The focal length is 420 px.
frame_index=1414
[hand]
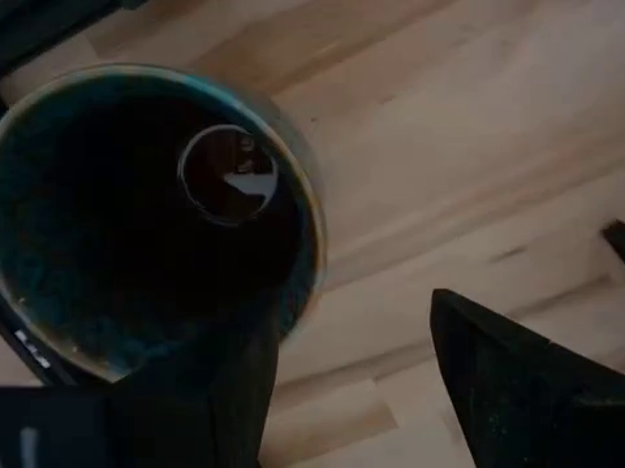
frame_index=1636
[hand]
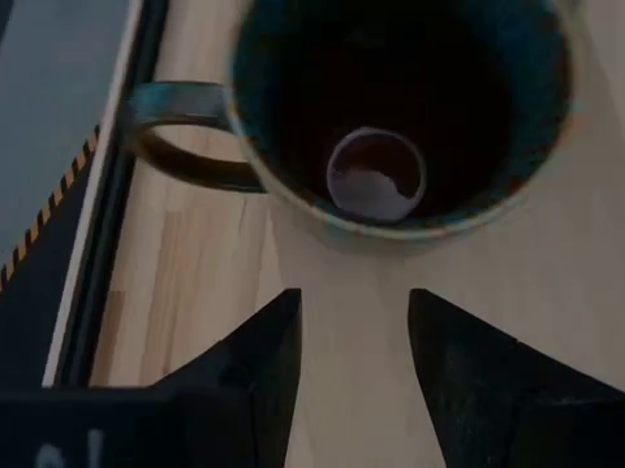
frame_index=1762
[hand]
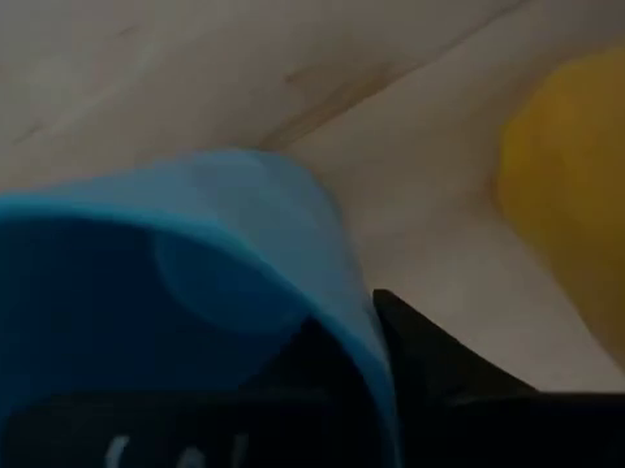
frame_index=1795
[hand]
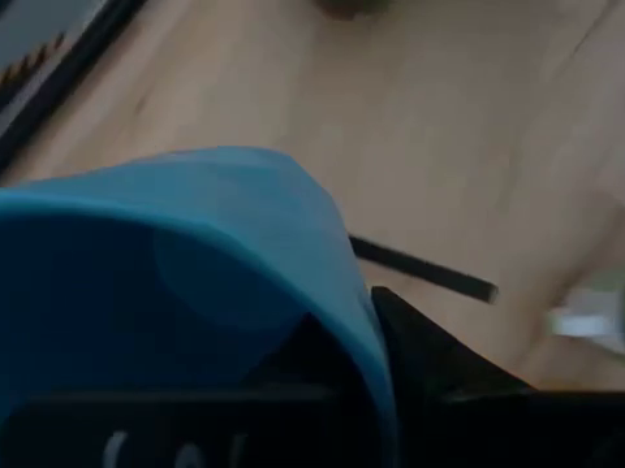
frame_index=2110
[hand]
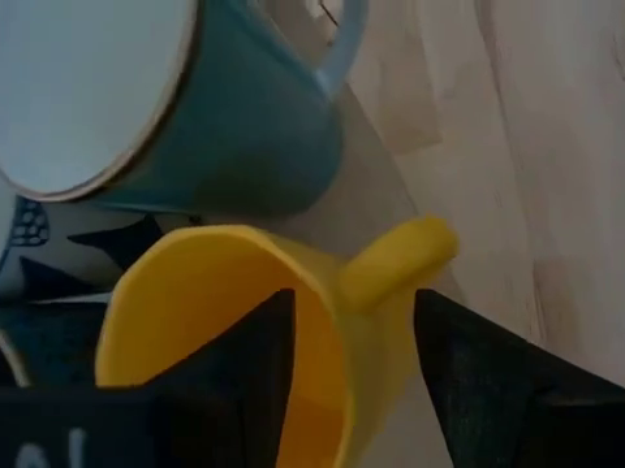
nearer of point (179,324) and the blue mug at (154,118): the blue mug at (154,118)
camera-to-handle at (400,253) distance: 123 mm
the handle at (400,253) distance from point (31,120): 121 mm
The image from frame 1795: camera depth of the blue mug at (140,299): 137 mm
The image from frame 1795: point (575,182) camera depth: 408 mm
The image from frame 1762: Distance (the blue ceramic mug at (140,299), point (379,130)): 101 mm
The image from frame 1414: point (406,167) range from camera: 219 mm
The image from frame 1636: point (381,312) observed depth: 210 mm
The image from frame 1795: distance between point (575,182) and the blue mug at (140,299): 422 mm
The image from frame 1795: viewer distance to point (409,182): 416 mm
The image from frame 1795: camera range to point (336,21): 434 mm
